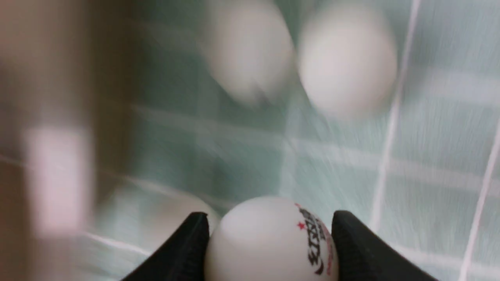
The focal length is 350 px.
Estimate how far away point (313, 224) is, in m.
0.101
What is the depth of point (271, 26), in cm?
18.8
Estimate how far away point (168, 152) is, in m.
0.214
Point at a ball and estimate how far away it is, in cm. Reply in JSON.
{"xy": [271, 245], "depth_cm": 9.2}
